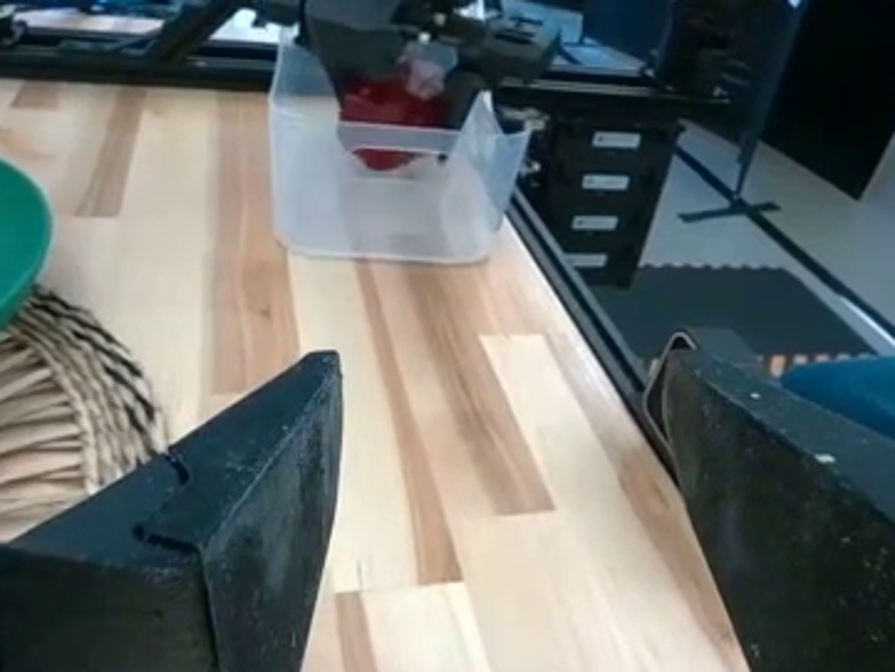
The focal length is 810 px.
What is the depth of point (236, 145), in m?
0.557
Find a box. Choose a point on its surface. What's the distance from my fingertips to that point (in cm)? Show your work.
Where the fingertips would meet: at (506, 389), depth ≈ 11.0 cm
Box: at (415, 214), depth ≈ 44.2 cm
Ahead = object depth - fingertip depth = 44.2 - 11.0 = 33.2 cm
Right of the fingertips ≈ -1.9 cm
Down from the fingertips ≈ -3.8 cm
Distance = √(ahead² + right² + down²) = √(33.2² + (-1.9)² + (-3.8)²) = 33.5 cm
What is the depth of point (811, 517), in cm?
7.3
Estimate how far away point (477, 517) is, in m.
0.294
